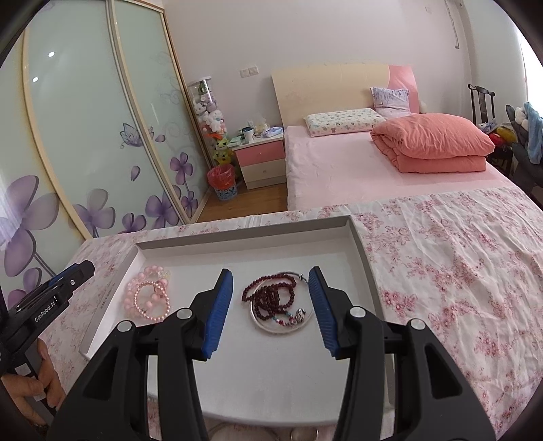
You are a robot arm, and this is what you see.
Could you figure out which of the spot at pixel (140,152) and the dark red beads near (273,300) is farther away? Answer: spot at pixel (140,152)
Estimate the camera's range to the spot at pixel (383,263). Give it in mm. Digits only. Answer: 207
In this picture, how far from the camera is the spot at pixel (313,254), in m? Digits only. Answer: 0.240
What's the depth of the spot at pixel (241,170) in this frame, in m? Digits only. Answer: 1.913
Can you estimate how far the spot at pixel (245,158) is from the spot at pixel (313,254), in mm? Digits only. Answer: 1727
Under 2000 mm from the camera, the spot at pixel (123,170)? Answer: Yes.
